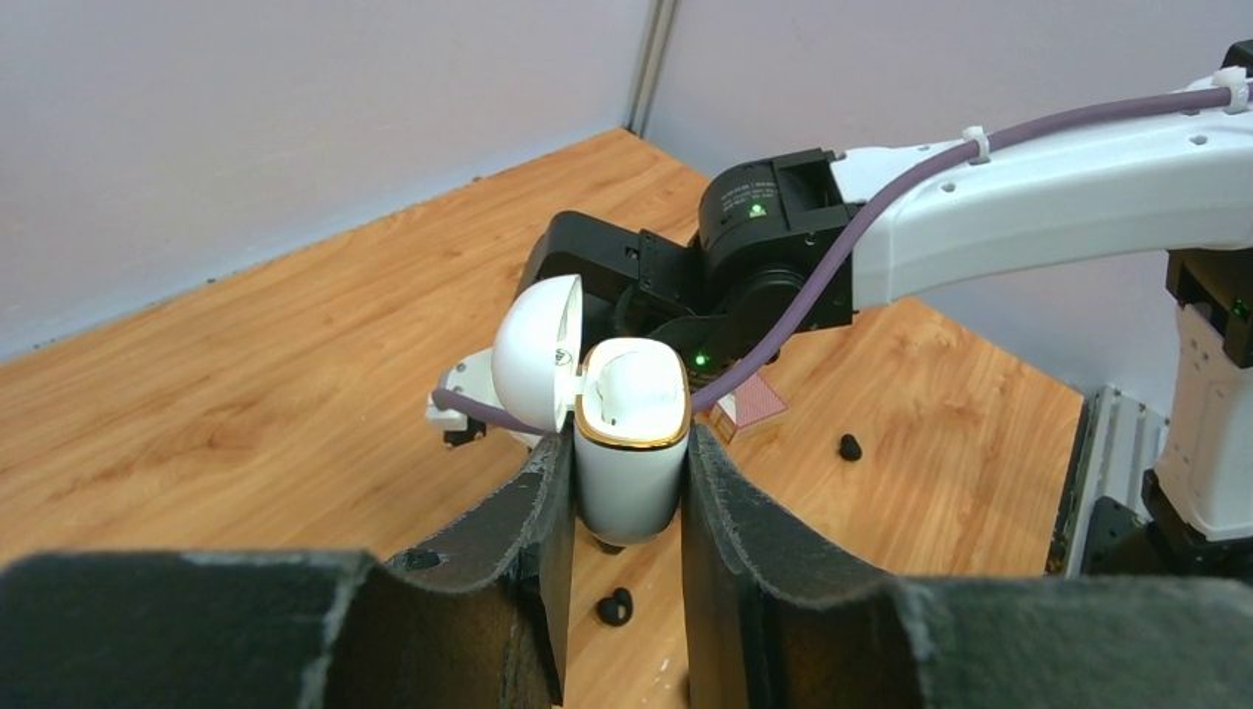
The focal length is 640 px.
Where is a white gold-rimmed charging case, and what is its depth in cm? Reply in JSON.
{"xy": [624, 392], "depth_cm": 12.0}
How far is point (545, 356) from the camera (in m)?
0.114
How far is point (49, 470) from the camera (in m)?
0.413
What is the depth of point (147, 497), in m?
0.415
